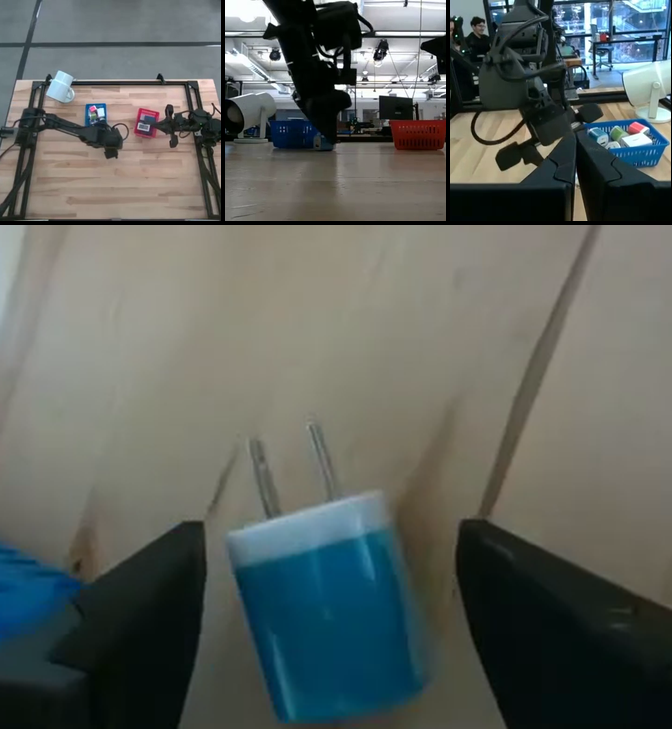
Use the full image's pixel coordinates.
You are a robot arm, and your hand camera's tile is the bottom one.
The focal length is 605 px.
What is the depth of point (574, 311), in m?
0.120
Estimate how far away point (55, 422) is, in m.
0.152
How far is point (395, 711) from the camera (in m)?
0.123
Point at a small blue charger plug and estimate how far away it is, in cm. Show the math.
Position in the image: (328, 610)
Endpoints: (241, 596), (399, 552)
Size in pixels = sqrt((399 - 241)^2 + (596 - 552)^2) = 164 px
Actual size: about 2.8 cm
Distance = focal length * actual size / size in pixels = 605 * 2.8 / 164 = 10.3 cm
